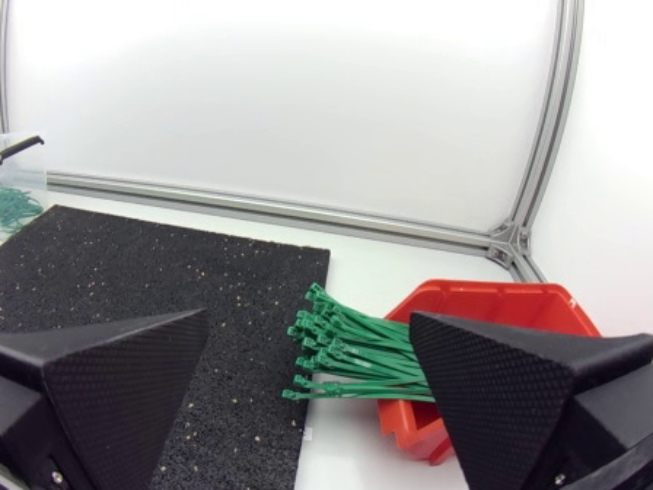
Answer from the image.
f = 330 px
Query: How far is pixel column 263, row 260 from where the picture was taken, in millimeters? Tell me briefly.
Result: Somewhere near 492 mm.
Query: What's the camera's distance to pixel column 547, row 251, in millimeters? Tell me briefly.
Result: Maybe 508 mm.
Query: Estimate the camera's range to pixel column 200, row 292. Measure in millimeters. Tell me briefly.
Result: That's 410 mm.
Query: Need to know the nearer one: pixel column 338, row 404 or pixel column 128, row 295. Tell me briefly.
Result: Looks like pixel column 338, row 404.
